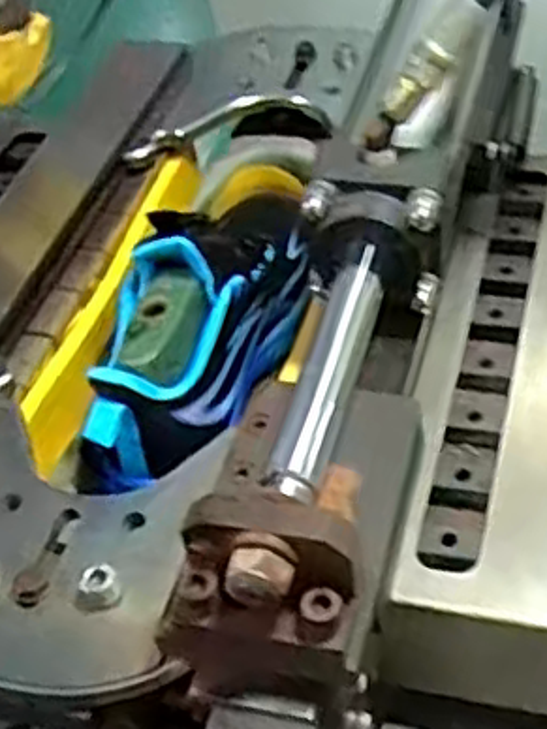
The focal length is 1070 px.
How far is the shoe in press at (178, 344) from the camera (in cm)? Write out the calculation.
Opposite edges: (253, 196), (144, 487)
Actual span ≈ 18.2 cm
Apparent span = √((253 - 144)² + (487 - 196)²) = 311 px
Distance from the camera = focal length × actual span / apparent span = 1070 × 18.2 / 311 = 62.6 cm
